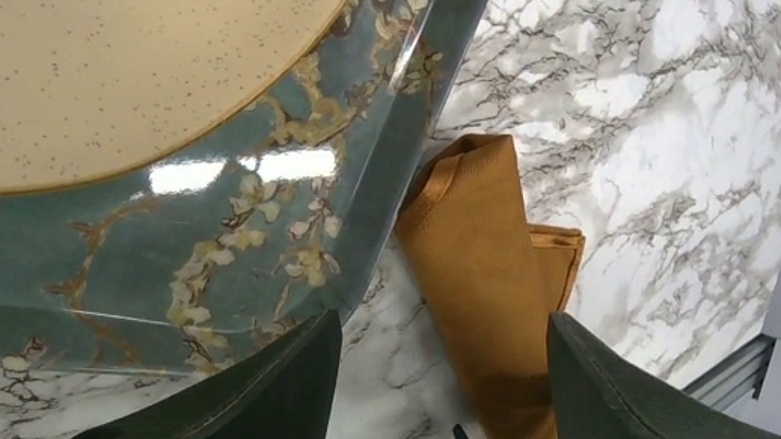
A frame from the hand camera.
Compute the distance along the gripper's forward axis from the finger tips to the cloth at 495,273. 8.3 centimetres
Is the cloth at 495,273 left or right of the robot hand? right
